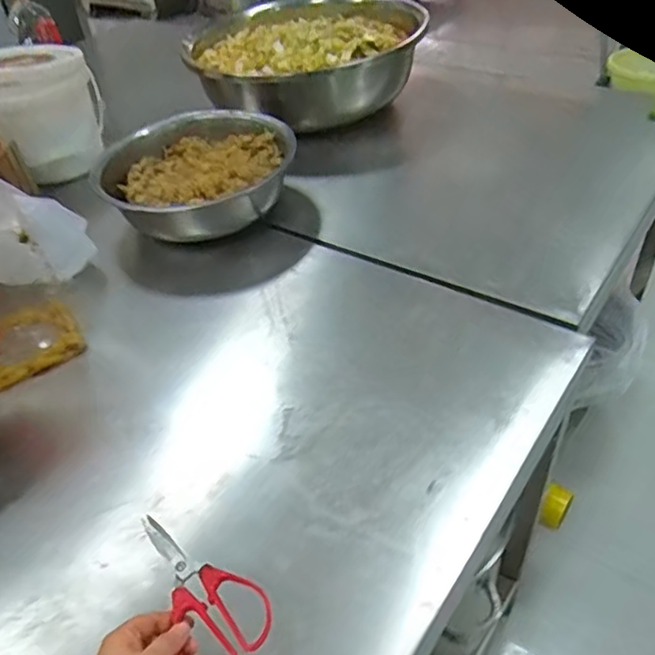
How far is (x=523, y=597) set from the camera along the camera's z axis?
4.396ft

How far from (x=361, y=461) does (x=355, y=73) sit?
0.893 meters

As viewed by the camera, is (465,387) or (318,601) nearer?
(318,601)

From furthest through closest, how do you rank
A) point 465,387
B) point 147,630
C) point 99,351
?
point 99,351
point 465,387
point 147,630

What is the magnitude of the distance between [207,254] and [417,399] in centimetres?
47.1

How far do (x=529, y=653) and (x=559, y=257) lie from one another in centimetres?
83.7

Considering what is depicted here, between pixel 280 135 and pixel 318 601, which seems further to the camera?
pixel 280 135

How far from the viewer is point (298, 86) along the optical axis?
127.4 centimetres

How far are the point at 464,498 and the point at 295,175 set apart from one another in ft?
2.563

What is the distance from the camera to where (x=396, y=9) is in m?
1.419

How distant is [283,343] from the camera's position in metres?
0.866

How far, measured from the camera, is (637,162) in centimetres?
117.1

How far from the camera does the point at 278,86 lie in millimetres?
1277

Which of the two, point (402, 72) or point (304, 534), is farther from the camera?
point (402, 72)

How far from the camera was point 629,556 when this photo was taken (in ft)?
4.482

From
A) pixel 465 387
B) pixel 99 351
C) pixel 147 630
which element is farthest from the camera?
pixel 99 351

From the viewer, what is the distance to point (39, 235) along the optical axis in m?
0.926

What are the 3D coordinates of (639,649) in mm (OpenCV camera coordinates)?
(636, 658, 1244)

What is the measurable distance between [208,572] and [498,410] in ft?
1.278

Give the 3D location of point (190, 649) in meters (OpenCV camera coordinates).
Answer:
(-0.110, 0.258, 0.484)

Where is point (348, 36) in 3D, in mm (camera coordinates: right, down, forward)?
(46, -626, 1345)

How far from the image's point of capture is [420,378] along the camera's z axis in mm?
785

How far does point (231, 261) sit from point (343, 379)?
34.3 centimetres
